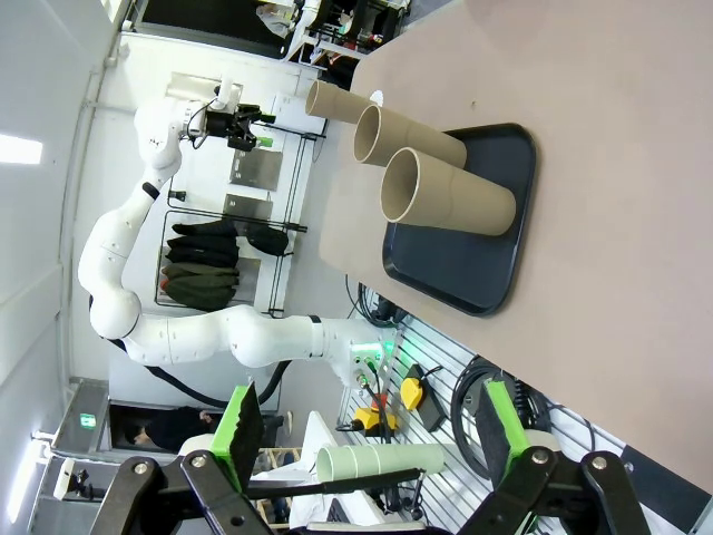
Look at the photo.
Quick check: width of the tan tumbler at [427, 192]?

around 0.071 m

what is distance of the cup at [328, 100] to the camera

around 0.842 m

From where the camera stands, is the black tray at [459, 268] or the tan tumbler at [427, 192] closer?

the tan tumbler

